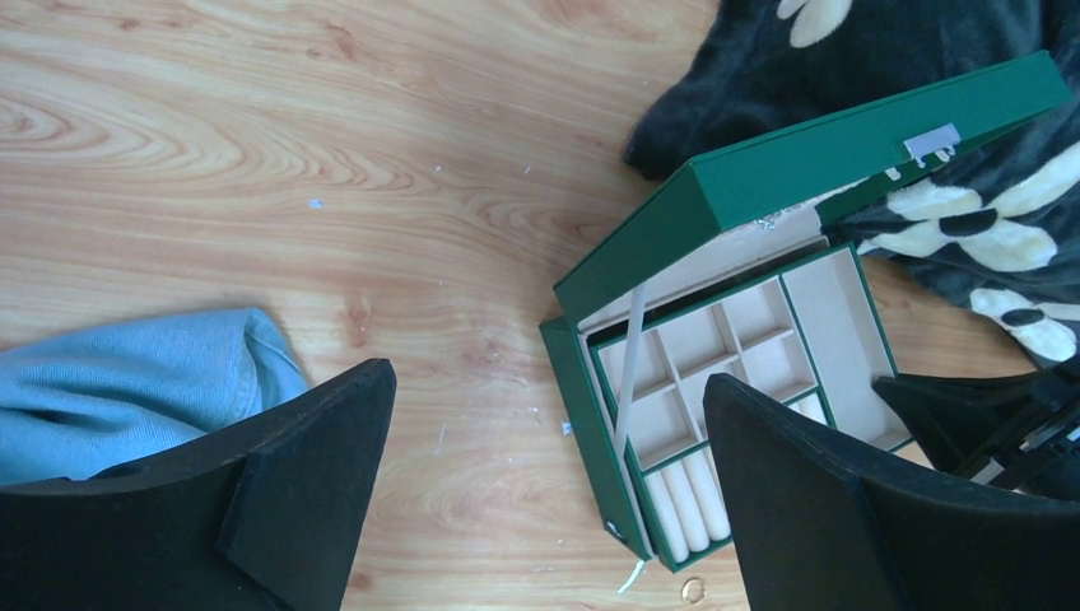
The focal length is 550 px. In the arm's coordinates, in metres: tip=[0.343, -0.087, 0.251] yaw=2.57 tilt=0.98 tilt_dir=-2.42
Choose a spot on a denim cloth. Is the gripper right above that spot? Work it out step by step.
Denim cloth: at (117, 388)
Spot straight below the gripper: (418, 352)
Gap right in the image: about -0.156 m
Gap up in the image: about -0.017 m
Image right, in the arm's axes = (cos(yaw), sin(yaw)) = (cos(2.57), sin(2.57)) = (-0.841, 0.541)
Image up, in the arm's axes = (-sin(yaw), cos(yaw)) = (-0.541, -0.841)
Move = gap right * image right + gap up * image up = -0.156 * (-0.841, 0.541) + (-0.017) * (-0.541, -0.841) = (0.140, -0.070) m
Goal = tip + move = (0.343, -0.087) + (0.140, -0.070) = (0.483, -0.157) m
Distance to move = sqrt(0.140^2 + (-0.070)^2) = 0.157 m
Lined up (within 0.02 m)? 0.157 >= 0.02, so no
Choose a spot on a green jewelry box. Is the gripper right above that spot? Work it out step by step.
Green jewelry box: at (713, 289)
Spot straight below the gripper: (418, 352)
Gap right in the image: about 0.193 m
Gap up in the image: about 0.047 m
Image right, in the arm's axes = (cos(yaw), sin(yaw)) = (cos(2.57), sin(2.57)) = (-0.841, 0.541)
Image up, in the arm's axes = (-sin(yaw), cos(yaw)) = (-0.541, -0.841)
Move = gap right * image right + gap up * image up = 0.193 * (-0.841, 0.541) + 0.047 * (-0.541, -0.841) = (-0.188, 0.065) m
Goal = tip + move = (0.343, -0.087) + (-0.188, 0.065) = (0.155, -0.022) m
Distance to move = sqrt((-0.188)^2 + 0.065^2) = 0.199 m
Lined up (within 0.02 m)? 0.199 >= 0.02, so no
